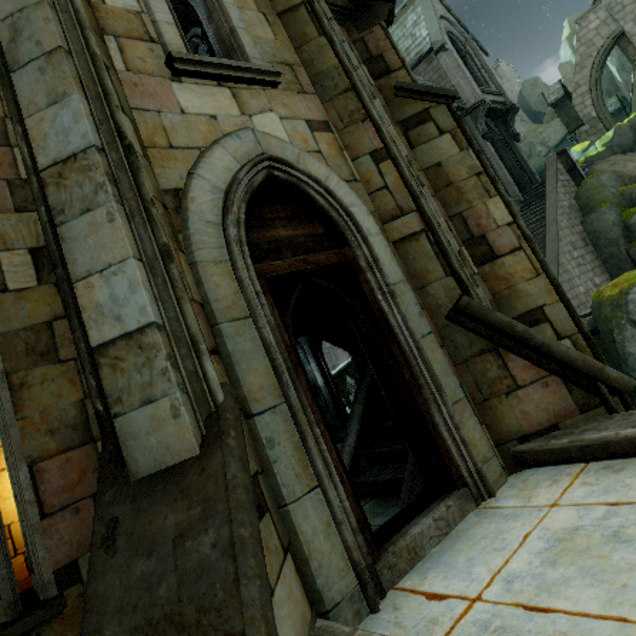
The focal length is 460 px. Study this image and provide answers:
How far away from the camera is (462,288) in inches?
213

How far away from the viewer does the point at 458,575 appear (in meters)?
3.73

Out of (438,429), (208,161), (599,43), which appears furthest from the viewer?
(599,43)

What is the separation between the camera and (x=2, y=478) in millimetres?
8188

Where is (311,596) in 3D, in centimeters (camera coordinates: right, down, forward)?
(-7, 191, 343)

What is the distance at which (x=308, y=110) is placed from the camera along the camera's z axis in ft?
18.2

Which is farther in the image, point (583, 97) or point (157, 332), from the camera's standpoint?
point (583, 97)

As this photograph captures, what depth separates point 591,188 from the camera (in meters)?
22.4

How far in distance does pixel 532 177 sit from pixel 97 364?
98.0 ft

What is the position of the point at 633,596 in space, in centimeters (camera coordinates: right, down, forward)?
(166, 146, 285)

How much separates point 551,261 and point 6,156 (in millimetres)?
19020

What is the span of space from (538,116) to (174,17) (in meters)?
68.5

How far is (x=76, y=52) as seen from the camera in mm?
3216

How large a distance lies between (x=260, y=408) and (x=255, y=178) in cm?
231

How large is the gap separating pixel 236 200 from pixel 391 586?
11.3ft

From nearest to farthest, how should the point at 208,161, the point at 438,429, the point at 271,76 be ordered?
the point at 208,161 → the point at 438,429 → the point at 271,76

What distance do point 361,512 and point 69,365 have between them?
3.16 metres

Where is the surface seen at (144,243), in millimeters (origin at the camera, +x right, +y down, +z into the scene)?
(-1223, -531, 3048)

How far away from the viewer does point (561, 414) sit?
5.29 metres

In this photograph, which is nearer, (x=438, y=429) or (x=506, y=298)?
(x=438, y=429)

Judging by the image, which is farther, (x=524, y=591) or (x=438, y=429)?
(x=438, y=429)

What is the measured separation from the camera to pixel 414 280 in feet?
18.1

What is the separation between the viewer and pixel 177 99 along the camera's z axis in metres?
4.28
